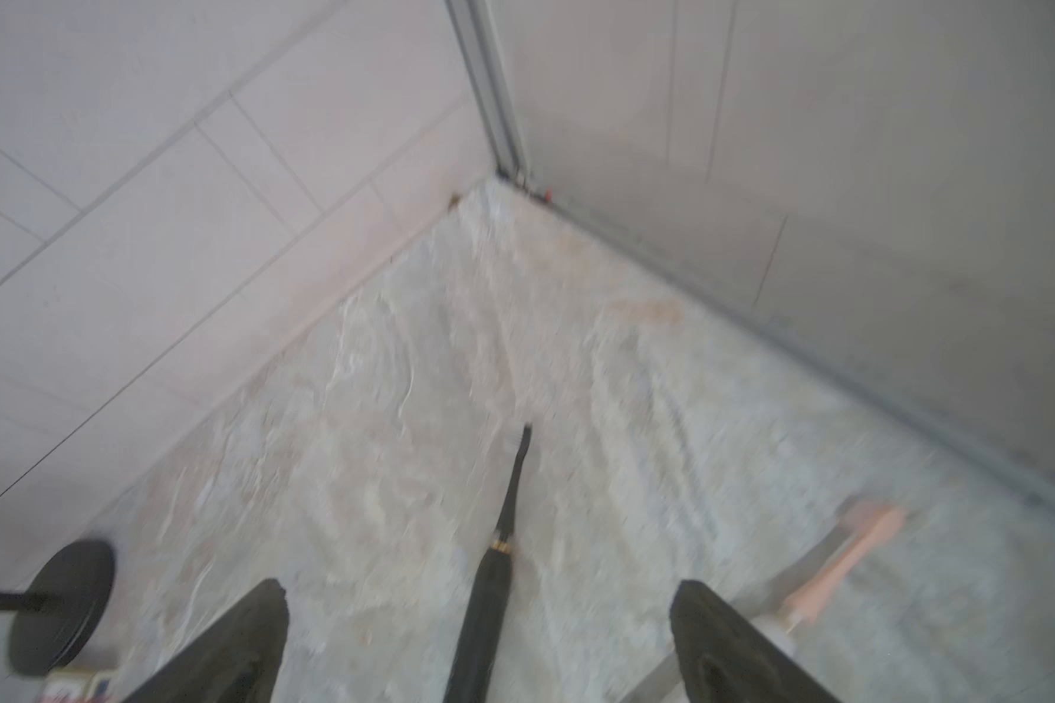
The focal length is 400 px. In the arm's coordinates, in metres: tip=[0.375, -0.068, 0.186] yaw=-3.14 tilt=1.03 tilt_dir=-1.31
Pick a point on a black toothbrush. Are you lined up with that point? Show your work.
Black toothbrush: pixel (474, 657)
Spot straight below the gripper: (596, 608)
Gap right in the picture ~ -0.071 m
Gap up in the picture ~ -0.024 m
Picture right, in the arm's axes = (cos(yaw), sin(yaw)) = (cos(-3.14), sin(-3.14)) = (-1.000, -0.002)
Picture up, in the arm's axes = (-sin(yaw), cos(yaw)) = (0.002, -1.000)
Move = gap right * picture right + gap up * picture up = -0.071 * (-1.000, -0.002) + (-0.024) * (0.002, -1.000) = (0.071, 0.024) m
Goal = tip + move = (0.375, -0.068) + (0.071, 0.024) = (0.446, -0.044) m
Length of the move = sqrt(0.071**2 + 0.024**2) = 0.075 m
Lined up (within 0.02 m)? 0.075 >= 0.02, so no
